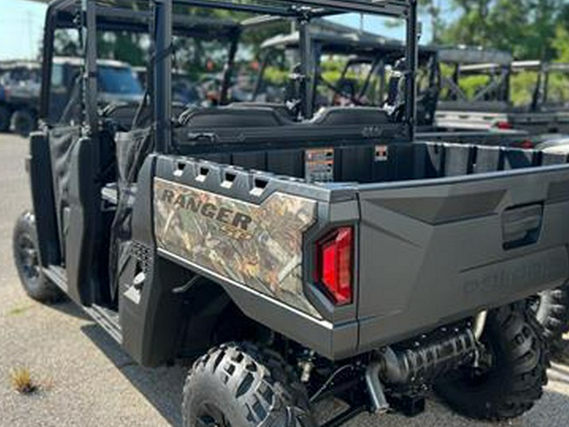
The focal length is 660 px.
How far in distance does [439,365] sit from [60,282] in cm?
238

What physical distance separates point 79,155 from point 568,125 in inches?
387

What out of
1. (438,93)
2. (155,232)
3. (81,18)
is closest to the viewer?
(155,232)

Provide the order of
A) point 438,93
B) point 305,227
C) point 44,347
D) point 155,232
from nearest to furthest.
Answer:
1. point 305,227
2. point 155,232
3. point 44,347
4. point 438,93

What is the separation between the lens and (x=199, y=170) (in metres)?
2.42

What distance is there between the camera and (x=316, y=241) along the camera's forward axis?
6.31 ft

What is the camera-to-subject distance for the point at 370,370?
2361 mm

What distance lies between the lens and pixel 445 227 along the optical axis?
83.9 inches

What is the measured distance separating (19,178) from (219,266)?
947 centimetres

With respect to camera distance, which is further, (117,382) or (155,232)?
(117,382)

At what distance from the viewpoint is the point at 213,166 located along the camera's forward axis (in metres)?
2.34

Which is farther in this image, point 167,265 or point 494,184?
point 167,265

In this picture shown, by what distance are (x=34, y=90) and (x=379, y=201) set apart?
16.7m

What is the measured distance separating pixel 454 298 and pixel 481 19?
42.6 m

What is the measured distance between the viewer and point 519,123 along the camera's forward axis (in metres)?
10.2

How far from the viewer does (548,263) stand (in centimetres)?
255

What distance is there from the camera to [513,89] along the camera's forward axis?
92.0 ft

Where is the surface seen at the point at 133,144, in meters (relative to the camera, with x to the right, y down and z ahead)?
(-0.70, -0.32, 3.07)

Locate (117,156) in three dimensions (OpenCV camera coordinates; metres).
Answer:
(-0.83, -0.28, 3.31)

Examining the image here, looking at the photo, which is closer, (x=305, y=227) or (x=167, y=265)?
(x=305, y=227)

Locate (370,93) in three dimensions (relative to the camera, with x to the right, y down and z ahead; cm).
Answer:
(136, -190, 1035)

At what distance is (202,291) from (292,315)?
2.60 ft

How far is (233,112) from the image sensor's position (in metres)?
3.09
